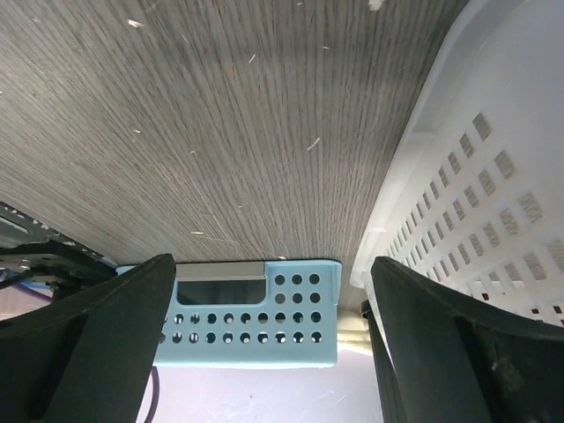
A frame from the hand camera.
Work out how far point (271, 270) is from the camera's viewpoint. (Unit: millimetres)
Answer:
291 millimetres
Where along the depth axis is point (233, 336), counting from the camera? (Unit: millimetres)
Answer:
281 millimetres
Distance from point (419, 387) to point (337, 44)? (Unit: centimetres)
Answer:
9.9 centimetres
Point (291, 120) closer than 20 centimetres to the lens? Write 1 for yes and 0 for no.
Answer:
1
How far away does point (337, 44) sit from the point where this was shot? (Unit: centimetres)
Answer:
9.8 centimetres
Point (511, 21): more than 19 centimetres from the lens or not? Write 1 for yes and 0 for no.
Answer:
0
